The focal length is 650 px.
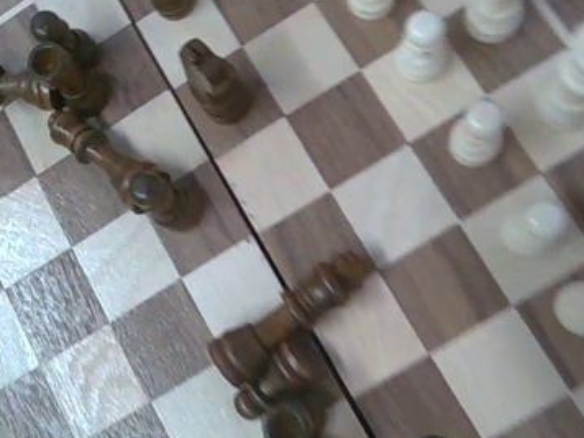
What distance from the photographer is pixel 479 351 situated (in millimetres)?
199

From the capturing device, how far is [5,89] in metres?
0.224

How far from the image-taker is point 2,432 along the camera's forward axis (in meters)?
0.218

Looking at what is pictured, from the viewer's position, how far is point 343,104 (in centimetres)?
21.9

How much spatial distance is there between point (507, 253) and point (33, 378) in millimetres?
165

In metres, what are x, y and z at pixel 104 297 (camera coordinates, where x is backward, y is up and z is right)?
(-0.220, -0.027, -0.065)

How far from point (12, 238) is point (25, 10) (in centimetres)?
8.8

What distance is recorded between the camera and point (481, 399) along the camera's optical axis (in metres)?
0.196

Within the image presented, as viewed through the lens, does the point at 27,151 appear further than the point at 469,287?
Yes

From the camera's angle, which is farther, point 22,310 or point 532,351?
point 22,310

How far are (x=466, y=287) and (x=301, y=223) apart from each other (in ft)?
0.186

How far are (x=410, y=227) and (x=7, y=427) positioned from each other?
0.508ft

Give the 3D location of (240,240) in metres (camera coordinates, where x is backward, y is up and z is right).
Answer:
(-0.216, -0.007, -0.017)

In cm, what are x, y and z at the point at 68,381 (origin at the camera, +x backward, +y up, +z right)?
(-21.8, -5.6, -7.7)

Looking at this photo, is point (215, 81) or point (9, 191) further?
point (9, 191)

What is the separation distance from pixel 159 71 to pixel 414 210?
103mm

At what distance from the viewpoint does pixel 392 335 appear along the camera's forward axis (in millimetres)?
203

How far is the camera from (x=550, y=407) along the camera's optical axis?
19.3 cm

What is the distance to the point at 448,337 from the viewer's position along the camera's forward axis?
0.659 ft

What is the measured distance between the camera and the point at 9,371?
0.727 ft

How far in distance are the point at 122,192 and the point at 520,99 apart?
133mm
